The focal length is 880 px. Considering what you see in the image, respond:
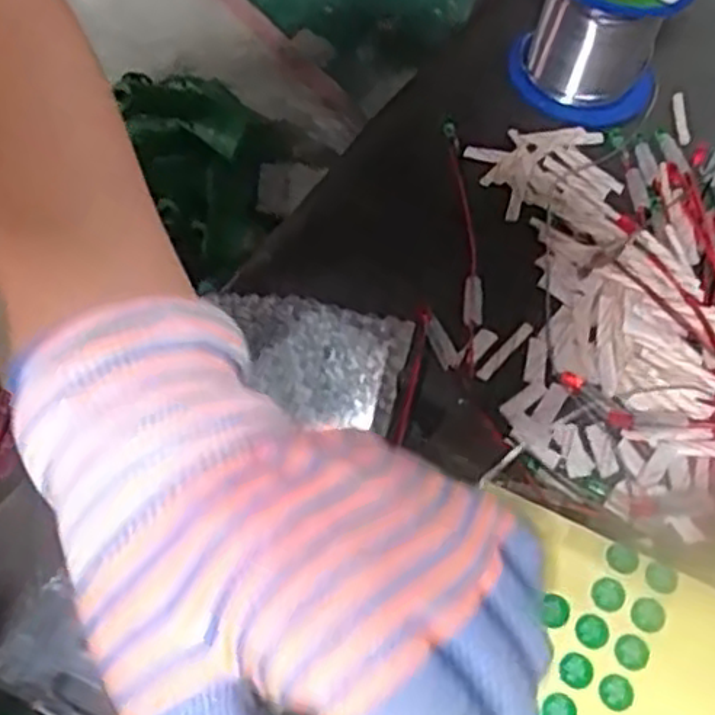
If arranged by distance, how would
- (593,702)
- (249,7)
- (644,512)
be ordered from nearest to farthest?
(593,702) → (644,512) → (249,7)

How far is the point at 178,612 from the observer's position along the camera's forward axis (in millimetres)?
173

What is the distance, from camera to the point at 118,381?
196 millimetres

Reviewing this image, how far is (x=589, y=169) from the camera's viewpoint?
1.223 feet

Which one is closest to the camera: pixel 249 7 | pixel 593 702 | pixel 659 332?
pixel 593 702

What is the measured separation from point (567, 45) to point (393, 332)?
156mm

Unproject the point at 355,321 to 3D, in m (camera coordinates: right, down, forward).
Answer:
(-0.001, -0.013, 0.311)

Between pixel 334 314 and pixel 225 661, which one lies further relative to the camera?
pixel 334 314

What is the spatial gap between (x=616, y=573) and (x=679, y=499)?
0.163 ft

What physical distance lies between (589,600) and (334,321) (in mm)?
123

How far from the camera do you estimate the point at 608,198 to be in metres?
0.367

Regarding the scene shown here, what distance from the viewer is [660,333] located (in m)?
0.328

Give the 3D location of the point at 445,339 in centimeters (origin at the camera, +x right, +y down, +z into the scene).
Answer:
(3.2, -0.7, 32.3)

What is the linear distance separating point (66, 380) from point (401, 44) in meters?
1.449

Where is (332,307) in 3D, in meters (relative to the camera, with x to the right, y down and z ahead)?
(-0.009, -0.018, 0.312)

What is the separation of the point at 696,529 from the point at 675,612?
4.3 cm

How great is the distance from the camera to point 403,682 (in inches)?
6.19

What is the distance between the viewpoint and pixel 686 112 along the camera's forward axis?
402 millimetres

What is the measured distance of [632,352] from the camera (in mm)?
324

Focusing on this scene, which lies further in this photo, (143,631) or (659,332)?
(659,332)

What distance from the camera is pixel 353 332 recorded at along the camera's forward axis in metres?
0.308

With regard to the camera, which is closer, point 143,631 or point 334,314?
point 143,631

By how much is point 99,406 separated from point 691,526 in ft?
0.661
